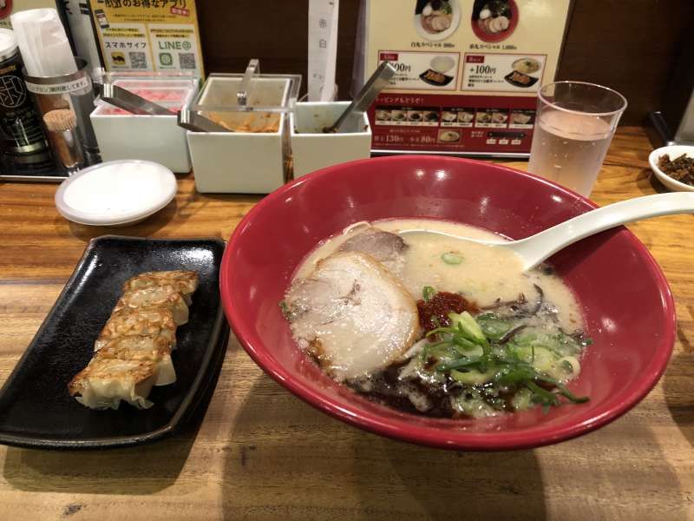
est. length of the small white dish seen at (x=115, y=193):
3.5 inches
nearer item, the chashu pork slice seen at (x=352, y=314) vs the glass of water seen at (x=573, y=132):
the chashu pork slice
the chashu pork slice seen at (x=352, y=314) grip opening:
2.8 inches
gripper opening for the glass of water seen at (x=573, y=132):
2.9 inches
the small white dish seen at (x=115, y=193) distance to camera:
21.8 inches
